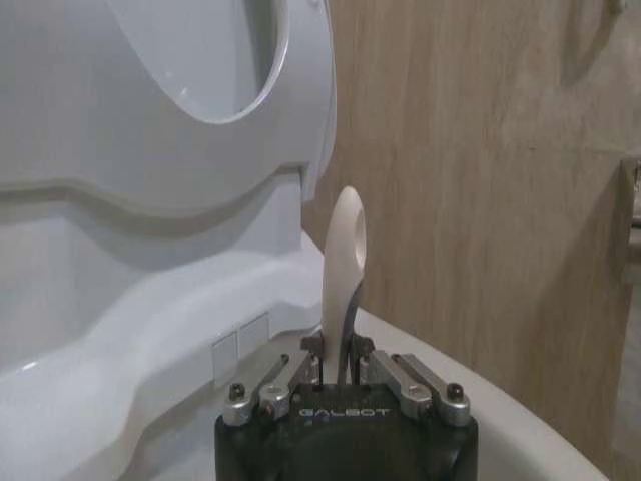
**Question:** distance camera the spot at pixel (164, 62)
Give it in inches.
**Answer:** about 13.4 in

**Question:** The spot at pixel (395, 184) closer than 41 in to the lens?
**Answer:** yes

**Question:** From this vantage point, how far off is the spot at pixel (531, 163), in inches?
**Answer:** about 22.8 in

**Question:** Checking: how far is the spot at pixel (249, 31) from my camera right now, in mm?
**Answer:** about 387 mm

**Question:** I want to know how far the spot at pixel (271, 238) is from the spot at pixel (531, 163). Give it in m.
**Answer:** about 0.476 m

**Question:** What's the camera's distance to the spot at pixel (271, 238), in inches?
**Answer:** about 16.4 in

